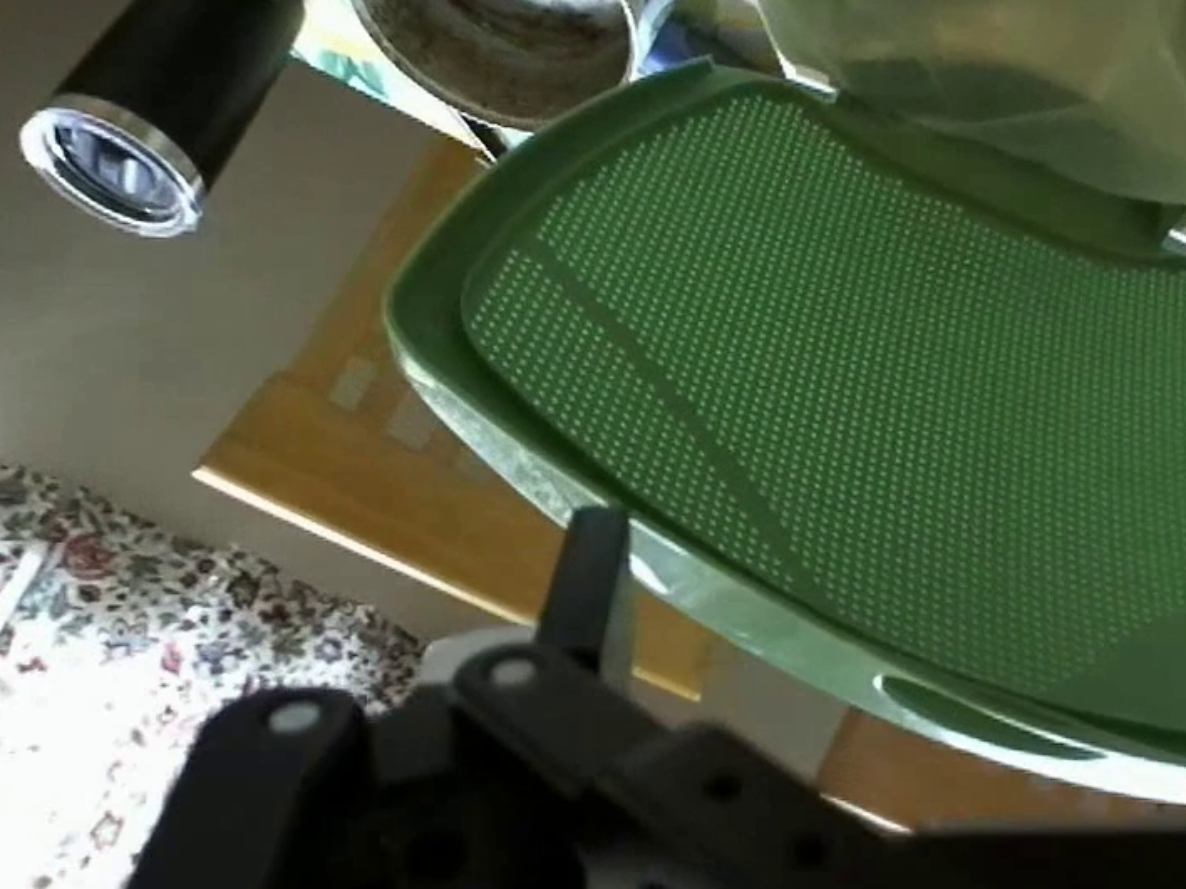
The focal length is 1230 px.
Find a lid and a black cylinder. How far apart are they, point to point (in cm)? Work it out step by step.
Lid: pixel (913, 389), depth ≈ 31.4 cm
Black cylinder: pixel (188, 71), depth ≈ 64.1 cm
Gap across the image ≈ 37.1 cm
Depth gap = 64.1 − 31.4 = 32.7 cm
Straight-line distance = √(gap across the image² + depth gap²) = √(37.1² + 32.7²) = 49.5 cm
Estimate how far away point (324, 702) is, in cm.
10.8
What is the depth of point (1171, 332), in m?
0.358
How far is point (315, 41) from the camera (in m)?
0.737
